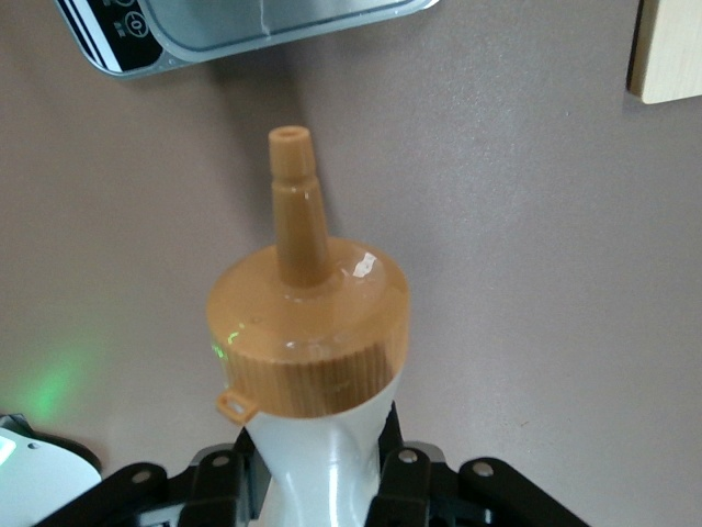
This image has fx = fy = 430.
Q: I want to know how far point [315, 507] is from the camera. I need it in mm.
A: 126 millimetres
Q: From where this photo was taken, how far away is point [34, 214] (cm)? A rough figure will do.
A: 32 centimetres
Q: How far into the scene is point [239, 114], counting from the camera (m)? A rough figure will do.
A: 0.27 metres
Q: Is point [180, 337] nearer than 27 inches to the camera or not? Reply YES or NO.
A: YES
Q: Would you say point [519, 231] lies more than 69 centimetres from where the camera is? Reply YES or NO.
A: NO
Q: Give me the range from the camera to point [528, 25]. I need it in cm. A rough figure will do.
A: 23 centimetres
